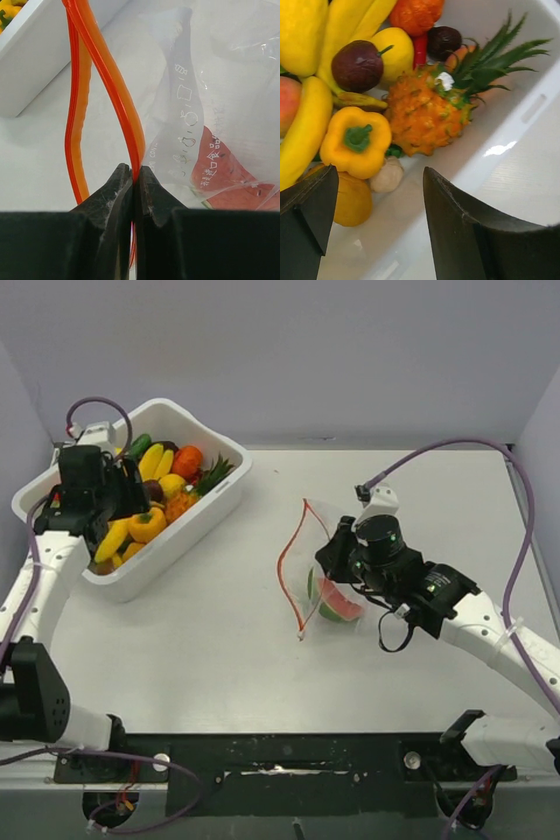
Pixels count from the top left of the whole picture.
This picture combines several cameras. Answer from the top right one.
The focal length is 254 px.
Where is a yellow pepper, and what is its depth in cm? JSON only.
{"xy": [355, 140], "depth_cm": 25.1}
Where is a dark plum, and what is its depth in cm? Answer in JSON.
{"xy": [357, 65], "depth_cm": 26.2}
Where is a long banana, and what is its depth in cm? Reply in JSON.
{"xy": [297, 137], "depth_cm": 25.4}
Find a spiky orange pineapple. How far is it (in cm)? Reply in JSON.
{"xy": [428, 111], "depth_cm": 26.5}
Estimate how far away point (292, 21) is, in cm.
24.4
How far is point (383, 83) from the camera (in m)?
0.32
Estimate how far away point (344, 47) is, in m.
0.27
